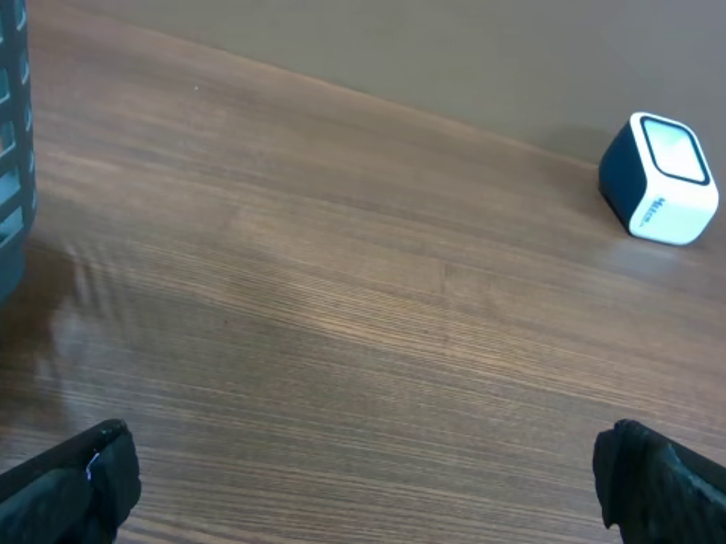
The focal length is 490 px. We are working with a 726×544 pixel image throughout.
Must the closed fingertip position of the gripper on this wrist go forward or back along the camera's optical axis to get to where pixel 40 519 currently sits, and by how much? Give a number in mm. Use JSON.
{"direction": "back", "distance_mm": 25}

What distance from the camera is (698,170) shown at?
50.4cm

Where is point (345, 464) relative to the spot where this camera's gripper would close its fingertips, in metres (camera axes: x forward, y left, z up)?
(0.156, 0.010, -0.065)

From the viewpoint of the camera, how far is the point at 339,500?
237mm

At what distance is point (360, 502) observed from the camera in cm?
23.9

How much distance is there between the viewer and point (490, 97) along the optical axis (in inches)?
23.12

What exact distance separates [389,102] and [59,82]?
1.122 ft

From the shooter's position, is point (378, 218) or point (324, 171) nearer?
point (378, 218)

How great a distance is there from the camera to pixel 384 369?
302 mm

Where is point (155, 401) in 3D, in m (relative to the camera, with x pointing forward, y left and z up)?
(0.250, 0.105, -0.066)

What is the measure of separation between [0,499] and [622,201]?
57.5cm

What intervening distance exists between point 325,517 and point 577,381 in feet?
0.657

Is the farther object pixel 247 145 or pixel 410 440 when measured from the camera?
pixel 247 145

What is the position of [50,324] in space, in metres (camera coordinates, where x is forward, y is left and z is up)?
(0.266, 0.168, -0.028)

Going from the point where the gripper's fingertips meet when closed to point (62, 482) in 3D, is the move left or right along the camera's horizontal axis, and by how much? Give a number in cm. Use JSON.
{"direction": "left", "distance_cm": 4.6}

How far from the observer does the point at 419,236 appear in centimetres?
41.1

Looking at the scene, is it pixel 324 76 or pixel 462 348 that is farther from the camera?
pixel 324 76

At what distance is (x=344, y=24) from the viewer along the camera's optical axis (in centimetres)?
54.8

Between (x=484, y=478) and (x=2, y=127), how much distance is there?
0.948 feet

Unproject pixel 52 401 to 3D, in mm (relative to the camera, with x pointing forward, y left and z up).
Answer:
(237, 149, -62)

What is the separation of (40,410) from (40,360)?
2.9 centimetres

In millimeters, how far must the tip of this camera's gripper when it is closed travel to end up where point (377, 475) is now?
172

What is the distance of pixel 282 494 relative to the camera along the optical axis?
232 mm

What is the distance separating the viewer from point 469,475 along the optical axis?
26.5cm

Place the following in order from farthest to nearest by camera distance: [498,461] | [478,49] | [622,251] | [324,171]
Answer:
[478,49]
[622,251]
[324,171]
[498,461]

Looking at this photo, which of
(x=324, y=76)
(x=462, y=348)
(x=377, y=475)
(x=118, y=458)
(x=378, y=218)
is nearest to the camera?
(x=118, y=458)

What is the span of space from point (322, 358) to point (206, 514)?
0.106 m
